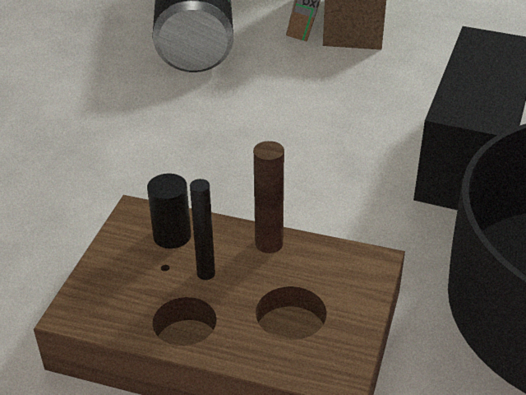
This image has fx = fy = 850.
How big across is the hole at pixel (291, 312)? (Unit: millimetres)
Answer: 31 mm
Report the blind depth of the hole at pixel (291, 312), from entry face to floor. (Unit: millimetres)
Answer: 13 mm
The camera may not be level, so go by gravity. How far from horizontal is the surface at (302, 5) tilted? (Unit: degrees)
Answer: 90°
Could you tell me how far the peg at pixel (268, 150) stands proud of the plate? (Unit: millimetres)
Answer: 56 mm
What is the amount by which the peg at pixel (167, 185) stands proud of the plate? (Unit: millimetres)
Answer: 31 mm
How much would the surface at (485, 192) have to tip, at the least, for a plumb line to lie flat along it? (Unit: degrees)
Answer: 1°
